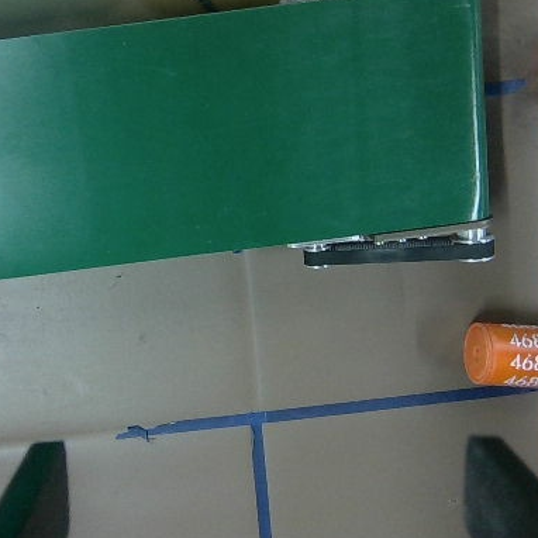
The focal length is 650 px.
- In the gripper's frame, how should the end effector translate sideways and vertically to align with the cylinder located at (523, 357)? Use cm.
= right: 21.5 and down: 7.5
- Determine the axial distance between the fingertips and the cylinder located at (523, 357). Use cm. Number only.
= 31.4
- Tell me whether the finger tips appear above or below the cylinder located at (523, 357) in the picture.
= below
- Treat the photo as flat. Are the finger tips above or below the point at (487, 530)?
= above
